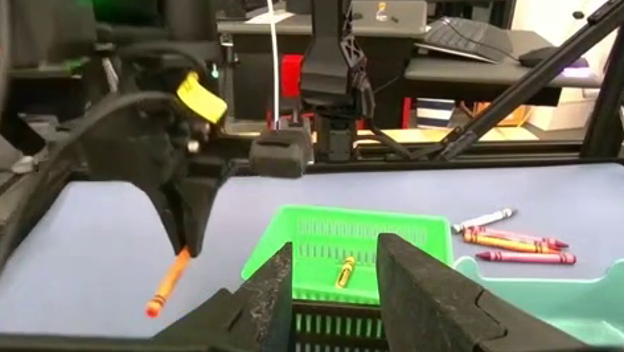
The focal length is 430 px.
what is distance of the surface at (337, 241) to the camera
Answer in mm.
407
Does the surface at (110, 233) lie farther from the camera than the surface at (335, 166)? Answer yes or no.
No
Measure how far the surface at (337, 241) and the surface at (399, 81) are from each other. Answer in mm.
580
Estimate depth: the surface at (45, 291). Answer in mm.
370
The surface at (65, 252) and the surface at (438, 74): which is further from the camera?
surface at (438, 74)
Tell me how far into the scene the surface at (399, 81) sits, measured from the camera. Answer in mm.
902
